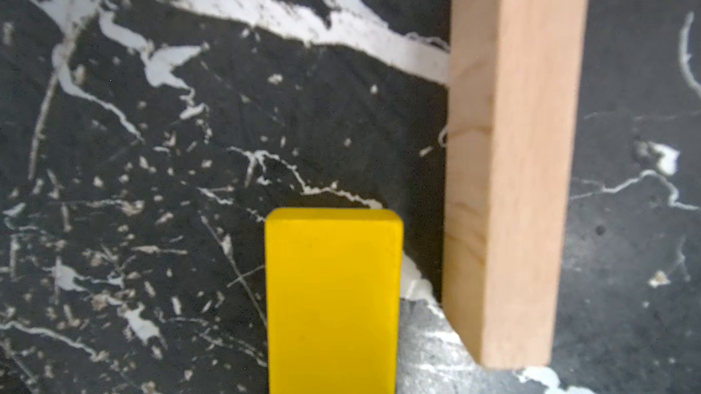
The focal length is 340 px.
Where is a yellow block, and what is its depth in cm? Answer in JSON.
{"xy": [330, 250], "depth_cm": 7.0}
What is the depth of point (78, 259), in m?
0.090
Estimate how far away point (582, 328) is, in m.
0.095
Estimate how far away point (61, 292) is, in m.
0.092
